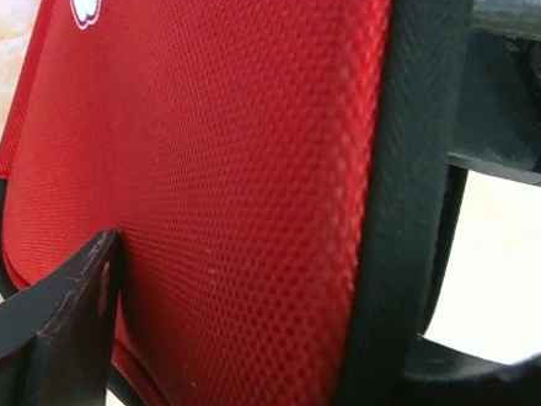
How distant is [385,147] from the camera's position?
0.248ft

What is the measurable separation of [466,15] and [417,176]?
0.02m

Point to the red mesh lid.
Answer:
[210, 132]

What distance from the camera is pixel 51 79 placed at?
0.20 m

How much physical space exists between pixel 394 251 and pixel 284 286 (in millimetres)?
17

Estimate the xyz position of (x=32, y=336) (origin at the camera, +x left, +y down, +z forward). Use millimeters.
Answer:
(35, 19, 73)

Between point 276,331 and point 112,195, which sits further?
point 112,195

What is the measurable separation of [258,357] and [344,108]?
4.0 cm

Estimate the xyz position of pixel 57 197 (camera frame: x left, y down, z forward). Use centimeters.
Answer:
(7.4, -0.2, 17.6)

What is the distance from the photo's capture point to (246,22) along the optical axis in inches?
3.89

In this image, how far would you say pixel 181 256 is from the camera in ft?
0.35

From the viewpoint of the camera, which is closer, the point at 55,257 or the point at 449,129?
the point at 449,129

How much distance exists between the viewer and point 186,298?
4.09 inches

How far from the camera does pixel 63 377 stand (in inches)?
2.67

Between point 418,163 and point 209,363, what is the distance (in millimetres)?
50

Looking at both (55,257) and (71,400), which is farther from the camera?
(55,257)

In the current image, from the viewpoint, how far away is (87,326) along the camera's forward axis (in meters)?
0.08

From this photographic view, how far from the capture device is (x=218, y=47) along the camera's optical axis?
0.347 ft
